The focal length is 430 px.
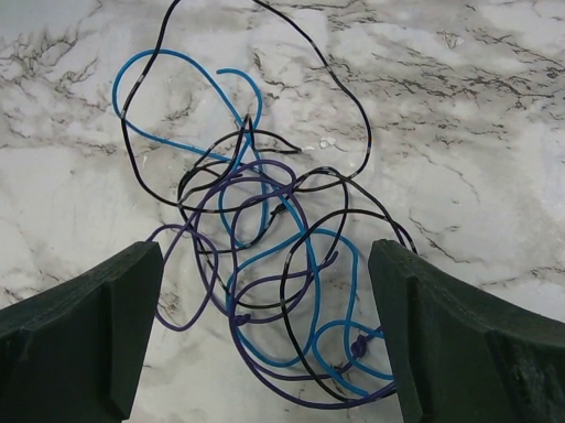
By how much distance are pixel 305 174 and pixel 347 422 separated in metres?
0.107

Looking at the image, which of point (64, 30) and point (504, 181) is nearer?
point (504, 181)

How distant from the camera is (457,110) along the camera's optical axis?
178 millimetres

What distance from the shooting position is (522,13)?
17.2 centimetres

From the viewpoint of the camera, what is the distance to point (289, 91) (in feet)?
0.679

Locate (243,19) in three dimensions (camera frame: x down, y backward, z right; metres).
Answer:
(-0.100, -0.221, -0.020)

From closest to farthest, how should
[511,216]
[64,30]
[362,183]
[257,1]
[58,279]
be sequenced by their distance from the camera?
[511,216], [362,183], [257,1], [58,279], [64,30]

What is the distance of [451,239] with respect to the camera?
0.568 feet

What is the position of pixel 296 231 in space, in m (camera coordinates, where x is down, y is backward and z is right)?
(0.009, -0.198, 0.007)

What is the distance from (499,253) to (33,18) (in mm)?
313

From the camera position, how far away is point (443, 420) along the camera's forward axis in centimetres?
8.8

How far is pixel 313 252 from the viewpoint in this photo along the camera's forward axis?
7.53 inches

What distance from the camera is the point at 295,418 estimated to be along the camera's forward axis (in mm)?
188

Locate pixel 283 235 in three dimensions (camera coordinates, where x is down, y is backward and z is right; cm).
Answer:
(1.1, -20.0, 0.1)

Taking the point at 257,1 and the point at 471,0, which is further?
the point at 257,1

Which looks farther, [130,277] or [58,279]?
[58,279]

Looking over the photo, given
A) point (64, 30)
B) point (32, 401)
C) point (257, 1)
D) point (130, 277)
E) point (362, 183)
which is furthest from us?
point (64, 30)

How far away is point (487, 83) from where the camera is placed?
0.174 m

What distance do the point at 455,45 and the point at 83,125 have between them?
207 millimetres

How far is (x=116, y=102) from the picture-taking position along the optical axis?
24.7cm

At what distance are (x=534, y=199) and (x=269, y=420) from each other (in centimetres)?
14.3

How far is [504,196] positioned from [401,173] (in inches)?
1.61

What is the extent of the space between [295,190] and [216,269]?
0.178ft
